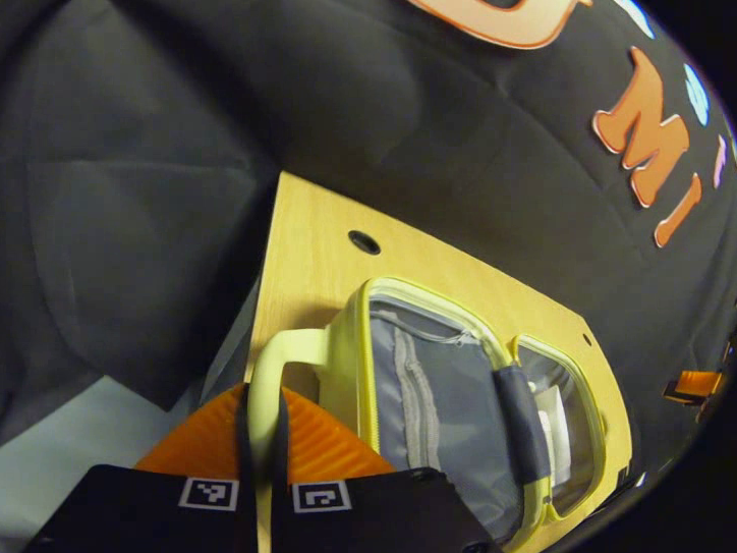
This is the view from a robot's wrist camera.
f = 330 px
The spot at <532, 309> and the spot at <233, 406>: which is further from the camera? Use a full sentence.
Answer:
In this photo, of the spot at <532, 309> and the spot at <233, 406>, the more distant one is the spot at <532, 309>.
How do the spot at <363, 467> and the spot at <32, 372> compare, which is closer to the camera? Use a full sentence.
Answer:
Of the spot at <32, 372> and the spot at <363, 467>, the one nearer the lens is the spot at <363, 467>.
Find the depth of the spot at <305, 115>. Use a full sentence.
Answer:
The spot at <305, 115> lies at roughly 0.441 m from the camera.
